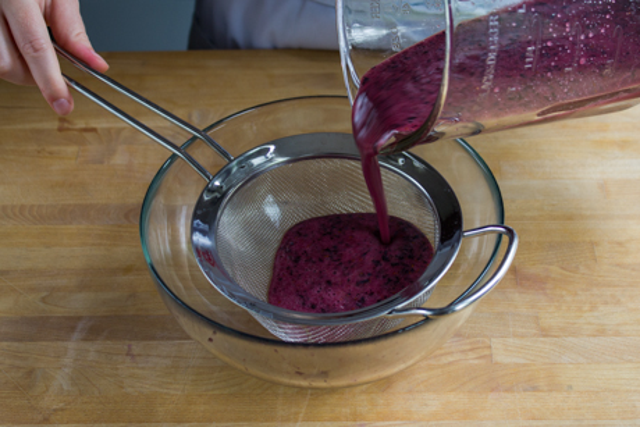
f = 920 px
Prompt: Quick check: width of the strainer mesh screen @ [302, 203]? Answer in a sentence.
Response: The strainer mesh screen @ [302, 203] is roughly 0.17 meters across.

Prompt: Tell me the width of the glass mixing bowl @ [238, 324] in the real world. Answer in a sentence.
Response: From the image, the width of the glass mixing bowl @ [238, 324] is estimated at 0.24 meters.

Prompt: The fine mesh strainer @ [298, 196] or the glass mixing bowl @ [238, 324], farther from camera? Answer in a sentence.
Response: Seen from the camera, of the fine mesh strainer @ [298, 196] and the glass mixing bowl @ [238, 324] the further one is the fine mesh strainer.

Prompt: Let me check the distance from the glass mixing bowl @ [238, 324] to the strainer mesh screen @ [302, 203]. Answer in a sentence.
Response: The segment joining the glass mixing bowl @ [238, 324] and the strainer mesh screen @ [302, 203] has a length of 0.14 meters.

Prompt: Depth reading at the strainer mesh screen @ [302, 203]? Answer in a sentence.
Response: From where the picture was taken, the strainer mesh screen @ [302, 203] is about 0.74 meters away.

